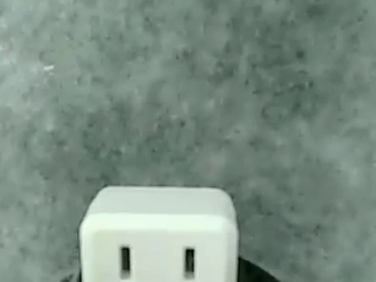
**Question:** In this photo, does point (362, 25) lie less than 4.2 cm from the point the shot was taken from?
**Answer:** nope

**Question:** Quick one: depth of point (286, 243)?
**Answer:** Seen from the camera, point (286, 243) lies at a depth of 11.7 cm.

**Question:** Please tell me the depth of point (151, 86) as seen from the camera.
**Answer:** The distance between the lens and point (151, 86) is 10.4 cm.

